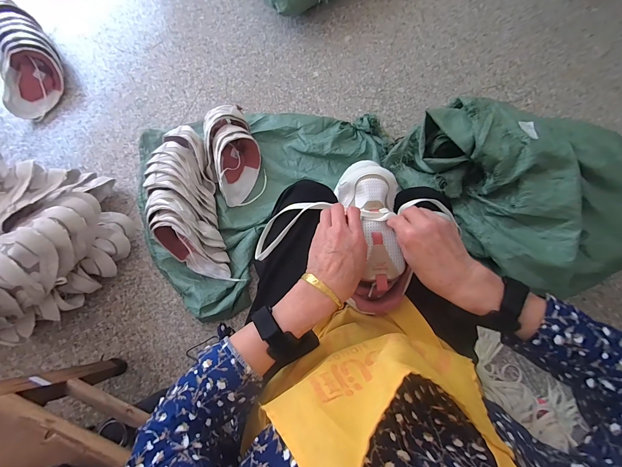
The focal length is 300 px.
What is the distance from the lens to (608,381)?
299 mm

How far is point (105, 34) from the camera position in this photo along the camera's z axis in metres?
1.237

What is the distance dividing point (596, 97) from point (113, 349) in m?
1.765

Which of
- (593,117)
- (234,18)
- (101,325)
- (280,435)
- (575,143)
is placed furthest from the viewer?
(234,18)

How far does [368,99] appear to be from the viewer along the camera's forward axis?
44.50 inches

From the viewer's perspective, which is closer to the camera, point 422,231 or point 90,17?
point 422,231

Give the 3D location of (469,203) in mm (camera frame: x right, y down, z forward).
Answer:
(478, -92, 894)

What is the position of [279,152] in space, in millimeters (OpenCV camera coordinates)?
(-111, -283, 1036)

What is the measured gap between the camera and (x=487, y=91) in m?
1.120

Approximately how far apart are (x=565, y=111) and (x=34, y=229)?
1.620 metres

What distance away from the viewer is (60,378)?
599 mm

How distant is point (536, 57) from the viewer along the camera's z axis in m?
1.135

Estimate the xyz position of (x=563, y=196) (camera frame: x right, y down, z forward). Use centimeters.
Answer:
(62.4, -9.1, 73.1)

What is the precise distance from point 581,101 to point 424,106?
1.784ft

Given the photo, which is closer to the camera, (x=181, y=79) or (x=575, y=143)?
(x=575, y=143)

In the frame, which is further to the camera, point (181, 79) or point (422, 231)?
point (181, 79)

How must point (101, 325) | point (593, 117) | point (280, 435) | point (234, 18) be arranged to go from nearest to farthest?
point (280, 435) < point (101, 325) < point (593, 117) < point (234, 18)

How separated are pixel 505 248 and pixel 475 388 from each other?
2.030 feet

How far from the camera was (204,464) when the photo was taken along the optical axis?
0.873 ft

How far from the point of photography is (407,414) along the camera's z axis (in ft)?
0.927

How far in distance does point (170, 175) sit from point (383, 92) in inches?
33.00

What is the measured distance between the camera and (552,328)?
315 millimetres

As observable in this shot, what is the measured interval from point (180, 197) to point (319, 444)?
75.7cm
